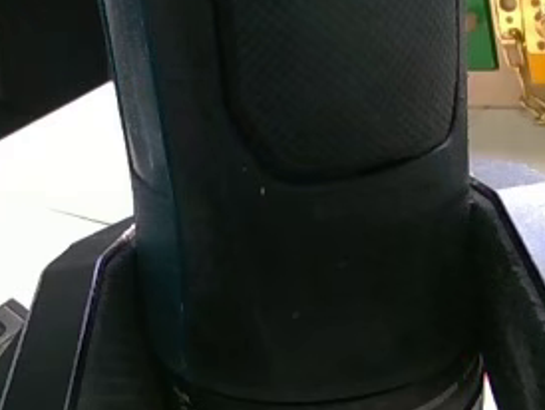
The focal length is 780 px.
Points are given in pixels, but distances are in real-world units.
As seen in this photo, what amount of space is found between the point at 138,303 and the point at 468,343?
3.5 centimetres

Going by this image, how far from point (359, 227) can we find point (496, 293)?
1.5 centimetres

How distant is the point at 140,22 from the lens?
0.068 metres

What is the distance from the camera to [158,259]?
7.8cm

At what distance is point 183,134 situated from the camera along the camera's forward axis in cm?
7.0

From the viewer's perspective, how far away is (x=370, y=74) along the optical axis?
69mm

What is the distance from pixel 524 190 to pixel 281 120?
29 millimetres

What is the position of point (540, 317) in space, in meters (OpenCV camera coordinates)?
(0.022, 0.009, 0.065)

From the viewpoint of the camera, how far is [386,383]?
79 millimetres

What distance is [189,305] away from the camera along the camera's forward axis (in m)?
0.077

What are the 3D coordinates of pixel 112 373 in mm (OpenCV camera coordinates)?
(-15, 16, 74)

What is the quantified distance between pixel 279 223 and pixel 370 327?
0.56 inches

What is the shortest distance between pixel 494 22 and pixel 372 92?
361mm

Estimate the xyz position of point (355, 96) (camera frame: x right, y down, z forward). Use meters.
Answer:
(0.007, -0.010, 0.069)

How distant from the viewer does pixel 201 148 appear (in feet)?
0.230

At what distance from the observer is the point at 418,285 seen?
0.078 metres

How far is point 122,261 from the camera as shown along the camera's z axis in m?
0.083
